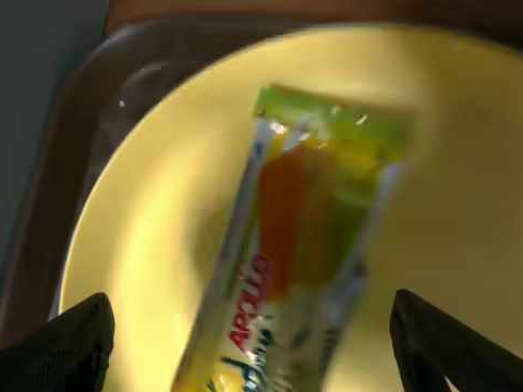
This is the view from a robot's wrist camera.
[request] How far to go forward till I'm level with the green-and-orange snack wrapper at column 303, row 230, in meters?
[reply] It's 0.024 m.
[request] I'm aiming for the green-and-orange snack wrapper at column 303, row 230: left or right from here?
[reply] Going by the photo, right.
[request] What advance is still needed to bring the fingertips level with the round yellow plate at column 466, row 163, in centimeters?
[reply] About 3.1 cm, forward only.
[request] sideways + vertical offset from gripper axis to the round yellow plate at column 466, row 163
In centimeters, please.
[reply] Shift 6.8 cm to the right and 3.5 cm up.
